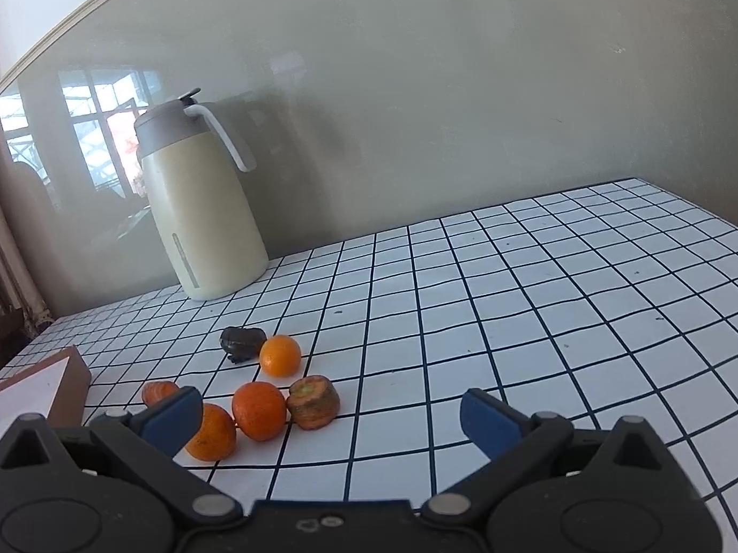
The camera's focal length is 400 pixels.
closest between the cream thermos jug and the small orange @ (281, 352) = small orange
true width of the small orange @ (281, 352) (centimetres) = 3.3
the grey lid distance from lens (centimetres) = 44.3
